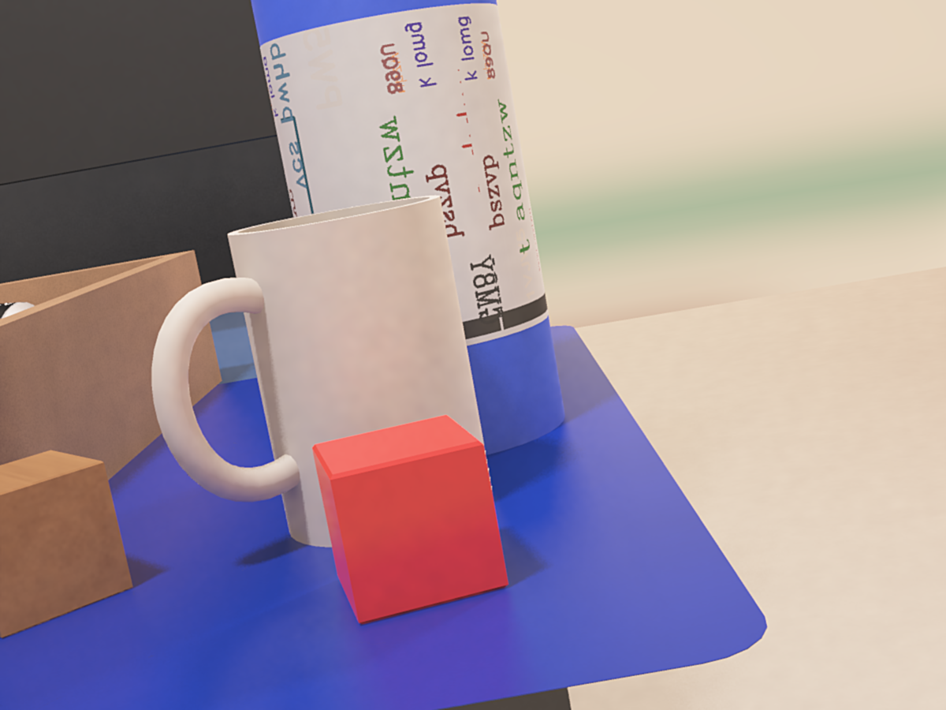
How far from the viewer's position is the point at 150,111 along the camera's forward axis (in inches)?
32.03

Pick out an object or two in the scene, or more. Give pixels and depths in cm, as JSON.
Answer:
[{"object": "mug", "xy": [325, 345], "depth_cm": 35.7}]

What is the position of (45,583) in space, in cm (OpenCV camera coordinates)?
(-11.9, 6.4, 34.9)

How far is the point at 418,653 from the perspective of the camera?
0.28m

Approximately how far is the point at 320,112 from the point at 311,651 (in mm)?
203

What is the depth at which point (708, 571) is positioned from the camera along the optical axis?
0.30 meters

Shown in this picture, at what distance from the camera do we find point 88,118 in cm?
81.5

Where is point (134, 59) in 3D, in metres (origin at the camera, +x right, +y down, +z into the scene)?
(-0.218, -0.190, 0.808)

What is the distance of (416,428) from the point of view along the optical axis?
0.33 m

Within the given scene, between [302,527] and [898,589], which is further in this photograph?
[898,589]

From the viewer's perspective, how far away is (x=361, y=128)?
1.392ft

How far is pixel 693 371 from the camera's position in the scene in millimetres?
3777

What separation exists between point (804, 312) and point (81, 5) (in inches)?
152.33

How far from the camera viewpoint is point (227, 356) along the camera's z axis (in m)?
0.80

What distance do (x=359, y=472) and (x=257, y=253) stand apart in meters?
0.09

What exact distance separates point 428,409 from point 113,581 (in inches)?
4.07

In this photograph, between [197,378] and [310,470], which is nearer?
[310,470]

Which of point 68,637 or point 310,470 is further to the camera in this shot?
point 310,470
